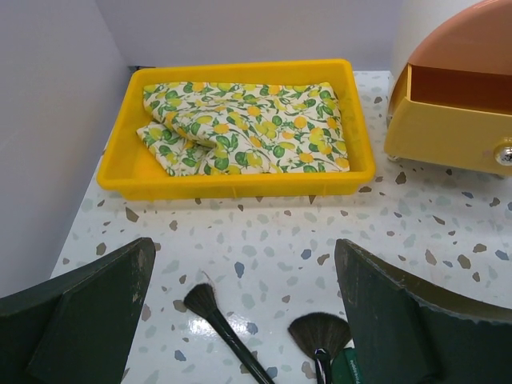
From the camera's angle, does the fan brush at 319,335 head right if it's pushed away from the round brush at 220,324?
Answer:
Yes.
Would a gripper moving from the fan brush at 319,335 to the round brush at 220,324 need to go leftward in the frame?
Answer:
Yes.
